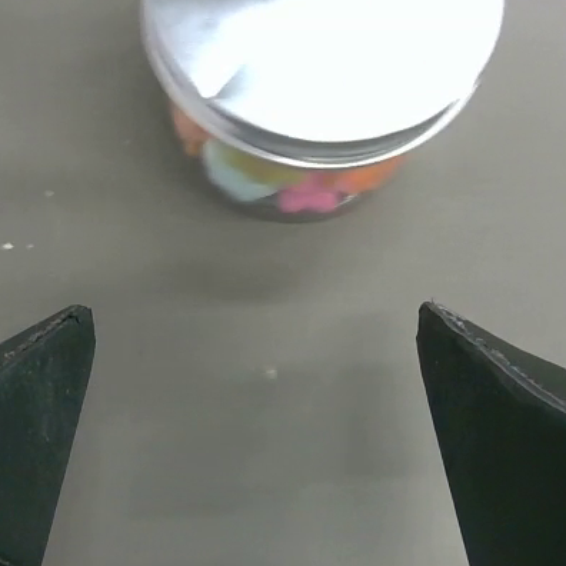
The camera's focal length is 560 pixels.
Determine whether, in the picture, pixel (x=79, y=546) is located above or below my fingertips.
Pixel (x=79, y=546) appears below the fingertips in the picture.
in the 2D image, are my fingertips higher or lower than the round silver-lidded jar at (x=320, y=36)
In the 2D image, the fingertips appear lower than the round silver-lidded jar at (x=320, y=36).
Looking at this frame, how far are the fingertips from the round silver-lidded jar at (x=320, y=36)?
My estimate: 7.2 cm.
